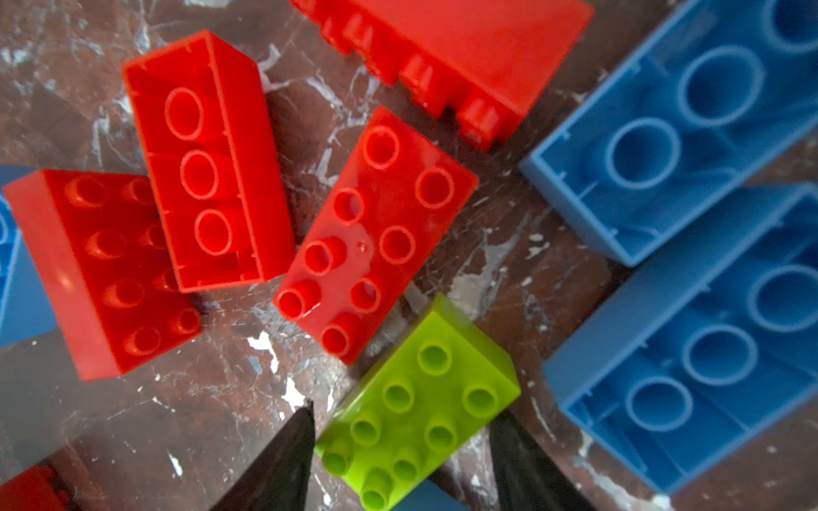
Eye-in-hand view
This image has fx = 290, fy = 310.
The lime brick at [420, 399]: does the gripper go up or down in its camera picture to point straight at it?
up
